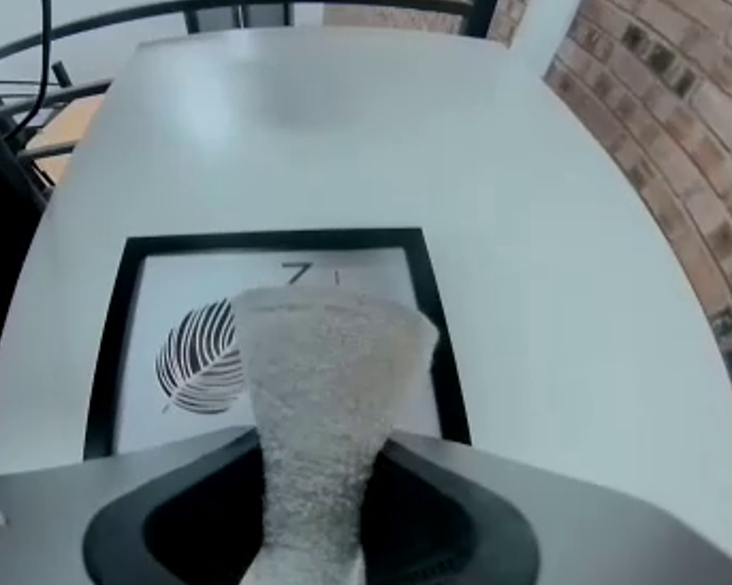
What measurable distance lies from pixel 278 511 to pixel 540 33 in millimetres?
771

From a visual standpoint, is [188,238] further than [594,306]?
No

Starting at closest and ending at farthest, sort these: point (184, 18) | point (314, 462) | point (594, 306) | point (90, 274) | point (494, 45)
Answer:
point (314, 462) < point (90, 274) < point (594, 306) < point (494, 45) < point (184, 18)

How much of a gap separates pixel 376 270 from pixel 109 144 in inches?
10.47

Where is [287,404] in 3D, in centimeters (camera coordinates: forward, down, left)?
(8.7, 3.2, 2.2)

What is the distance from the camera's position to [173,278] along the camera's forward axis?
178 mm

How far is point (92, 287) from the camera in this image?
0.163m

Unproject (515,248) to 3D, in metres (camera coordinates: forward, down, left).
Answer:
(0.234, -0.032, -0.113)

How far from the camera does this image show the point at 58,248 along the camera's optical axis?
0.169 metres

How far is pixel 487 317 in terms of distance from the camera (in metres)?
0.203

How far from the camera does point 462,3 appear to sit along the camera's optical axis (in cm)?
55.7

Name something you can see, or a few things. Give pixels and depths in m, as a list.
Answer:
- grey cloth (321,396): 0.087 m

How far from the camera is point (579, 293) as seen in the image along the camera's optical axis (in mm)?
227

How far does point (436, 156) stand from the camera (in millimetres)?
266

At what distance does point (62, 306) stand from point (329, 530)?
8.07 inches

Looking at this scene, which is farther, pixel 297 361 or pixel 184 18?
pixel 184 18

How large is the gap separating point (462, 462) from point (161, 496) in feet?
0.243

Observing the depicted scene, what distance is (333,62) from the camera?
32.3cm
